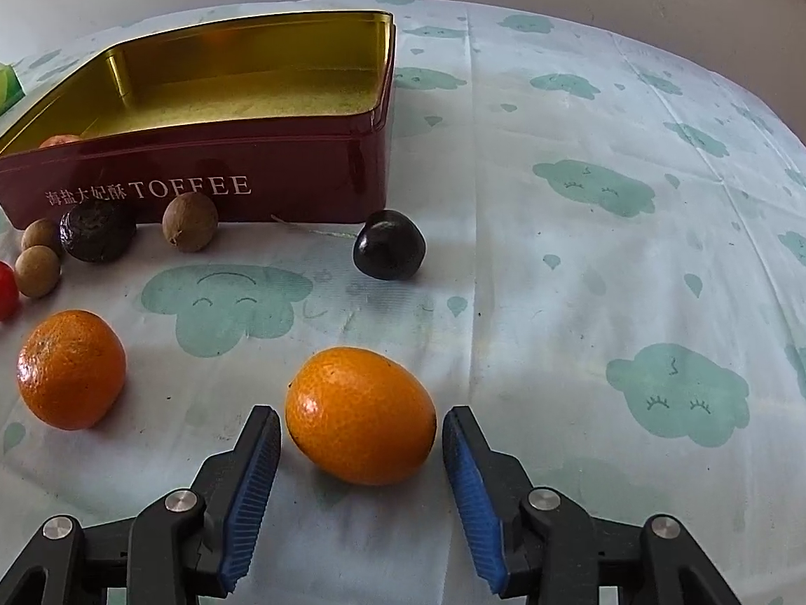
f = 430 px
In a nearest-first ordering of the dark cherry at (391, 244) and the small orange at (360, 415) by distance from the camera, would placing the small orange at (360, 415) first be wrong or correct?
correct
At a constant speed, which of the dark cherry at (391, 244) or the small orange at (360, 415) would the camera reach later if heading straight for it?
the dark cherry
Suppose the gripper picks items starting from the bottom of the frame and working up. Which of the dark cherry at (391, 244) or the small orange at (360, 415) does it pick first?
the small orange
